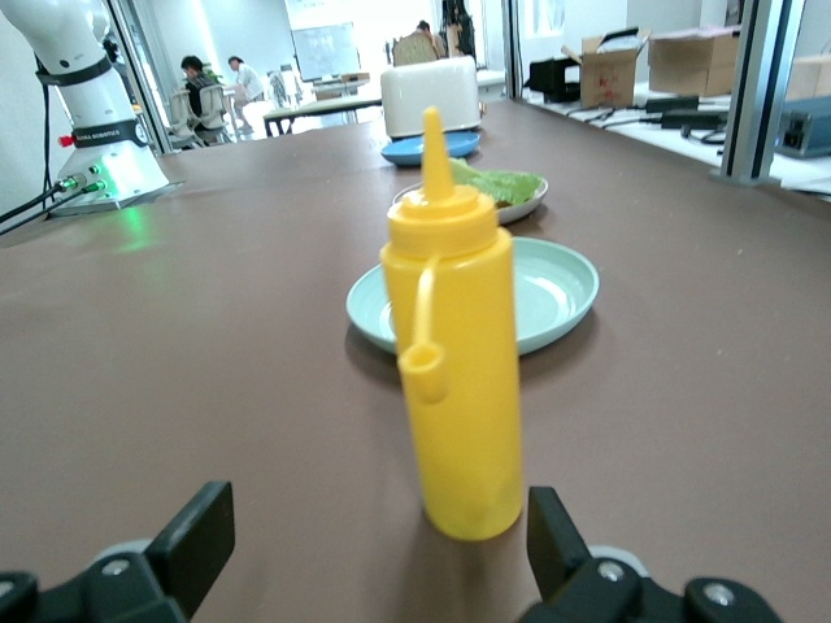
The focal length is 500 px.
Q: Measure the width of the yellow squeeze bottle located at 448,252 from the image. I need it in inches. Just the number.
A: 1.7
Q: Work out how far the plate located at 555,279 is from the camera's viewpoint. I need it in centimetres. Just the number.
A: 42.0
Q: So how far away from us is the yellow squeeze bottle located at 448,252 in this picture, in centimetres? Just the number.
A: 16.0
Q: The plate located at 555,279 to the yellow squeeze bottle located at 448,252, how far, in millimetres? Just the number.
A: 280
